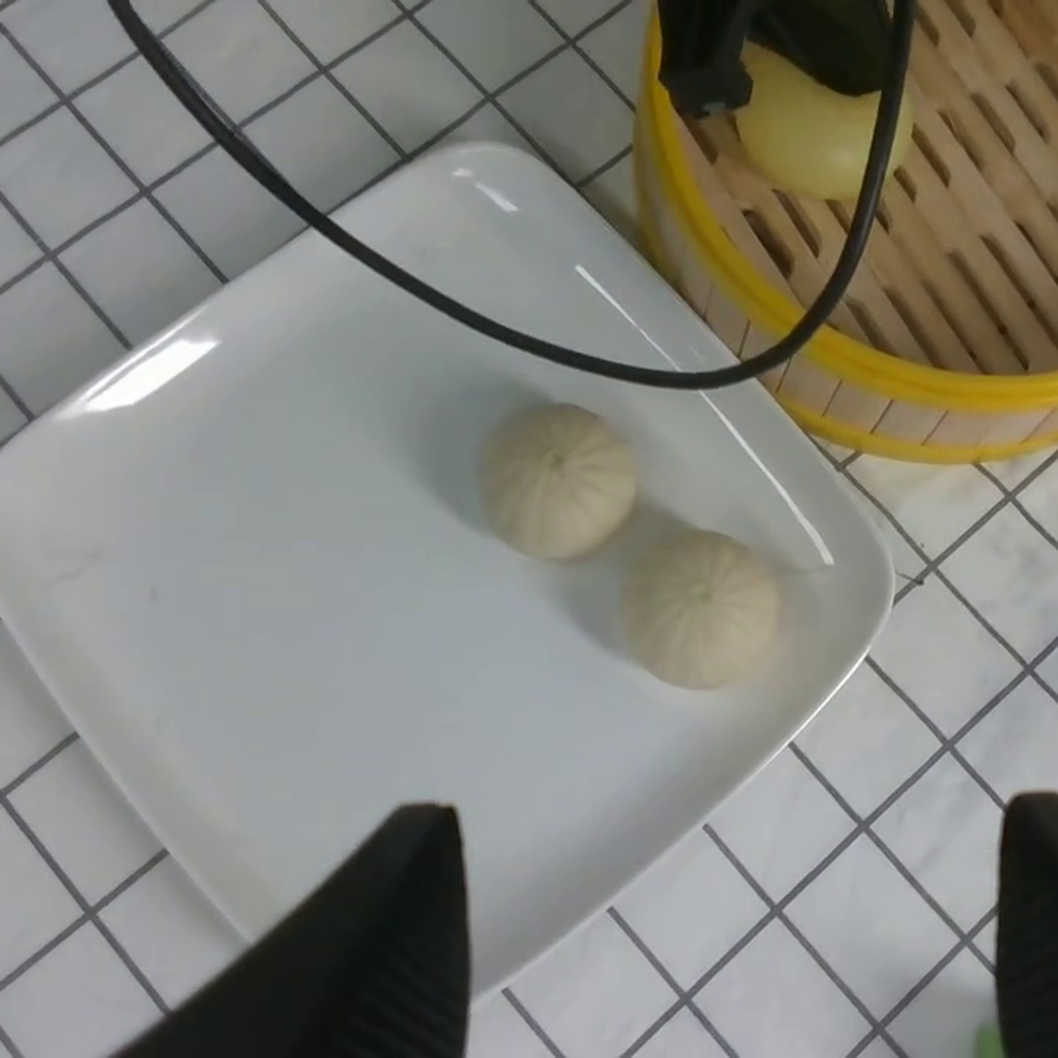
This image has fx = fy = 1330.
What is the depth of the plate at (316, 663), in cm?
45.1
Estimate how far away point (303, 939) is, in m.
0.09
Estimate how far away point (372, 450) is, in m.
0.46
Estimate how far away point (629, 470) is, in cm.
44.4
